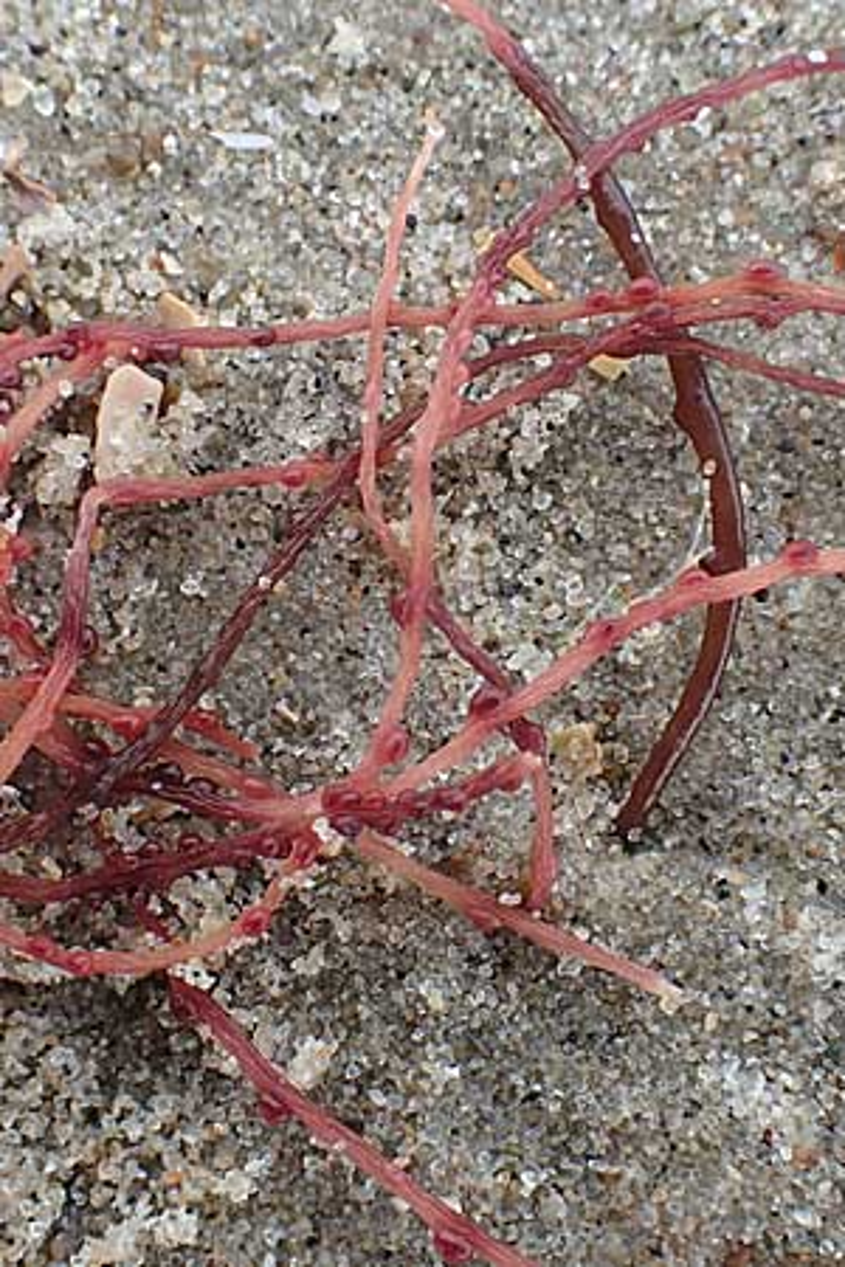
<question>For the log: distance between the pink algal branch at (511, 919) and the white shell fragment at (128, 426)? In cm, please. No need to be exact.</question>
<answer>Roughly 3cm.</answer>
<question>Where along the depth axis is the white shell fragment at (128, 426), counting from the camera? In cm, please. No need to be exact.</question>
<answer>About 13cm.</answer>
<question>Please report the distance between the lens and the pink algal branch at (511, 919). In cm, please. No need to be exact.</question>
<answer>Looks like 13cm.</answer>
